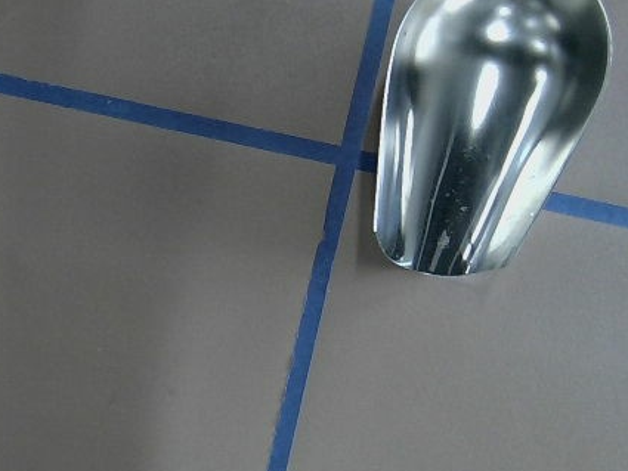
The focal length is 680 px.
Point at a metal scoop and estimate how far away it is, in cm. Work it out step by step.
Position in the image: (491, 112)
Opposite edges: (384, 90), (580, 136)
Size in pixels = √((580 - 384)² + (136 - 90)²) = 201 px
Real size ≈ 9.3 cm
Distance from the camera = focal length · real size / size in pixels = 680 · 9.3 / 201 = 31.5 cm
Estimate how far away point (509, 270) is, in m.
0.353
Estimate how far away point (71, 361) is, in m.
0.359
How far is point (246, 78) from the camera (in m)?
0.351
